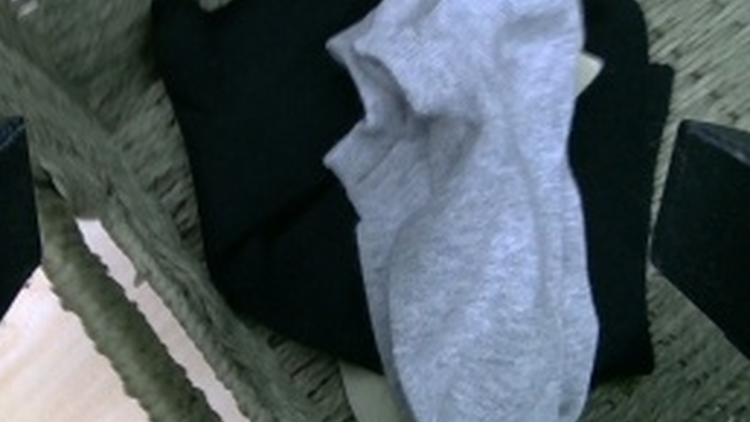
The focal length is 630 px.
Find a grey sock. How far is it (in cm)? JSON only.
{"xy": [478, 213], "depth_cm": 15.8}
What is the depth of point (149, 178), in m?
0.228
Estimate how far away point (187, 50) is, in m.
0.213
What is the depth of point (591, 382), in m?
0.202
